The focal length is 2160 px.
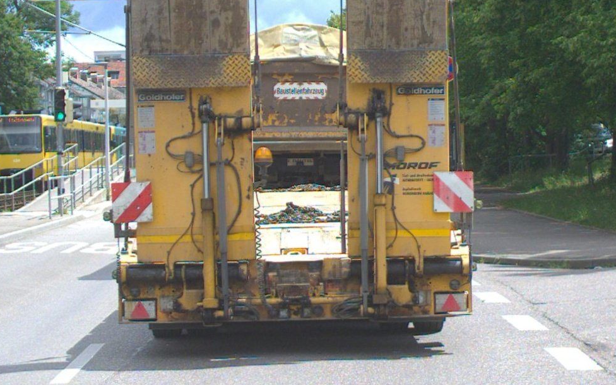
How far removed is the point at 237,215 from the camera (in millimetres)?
14820

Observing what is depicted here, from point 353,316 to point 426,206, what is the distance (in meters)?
0.93

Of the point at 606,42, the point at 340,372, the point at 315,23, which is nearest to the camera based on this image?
the point at 340,372

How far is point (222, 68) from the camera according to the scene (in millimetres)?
14730

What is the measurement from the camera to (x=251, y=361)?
1524 cm

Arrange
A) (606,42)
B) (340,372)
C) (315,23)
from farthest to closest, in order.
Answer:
1. (606,42)
2. (315,23)
3. (340,372)

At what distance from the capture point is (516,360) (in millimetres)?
15109

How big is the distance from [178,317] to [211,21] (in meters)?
2.07

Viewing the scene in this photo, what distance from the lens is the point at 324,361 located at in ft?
49.9

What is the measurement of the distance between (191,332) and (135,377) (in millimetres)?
2031

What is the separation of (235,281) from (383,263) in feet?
3.35

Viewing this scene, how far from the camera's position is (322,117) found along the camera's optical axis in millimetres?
26002

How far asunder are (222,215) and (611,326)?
4.28 m

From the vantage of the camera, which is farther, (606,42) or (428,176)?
(606,42)

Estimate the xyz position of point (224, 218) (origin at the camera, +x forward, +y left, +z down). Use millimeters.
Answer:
(14830, 575, 179)

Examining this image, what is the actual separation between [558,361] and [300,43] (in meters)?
11.7

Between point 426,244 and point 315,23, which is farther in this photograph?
point 315,23

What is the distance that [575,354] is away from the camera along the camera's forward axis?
15.4 m

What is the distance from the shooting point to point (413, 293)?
15.1 m

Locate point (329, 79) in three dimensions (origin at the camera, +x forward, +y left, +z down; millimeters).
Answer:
(26007, -259, -1355)

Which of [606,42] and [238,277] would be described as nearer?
[238,277]

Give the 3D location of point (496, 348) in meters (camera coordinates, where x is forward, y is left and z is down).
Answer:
(16.02, -1.39, 1.14)

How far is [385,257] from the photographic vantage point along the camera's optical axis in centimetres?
1487
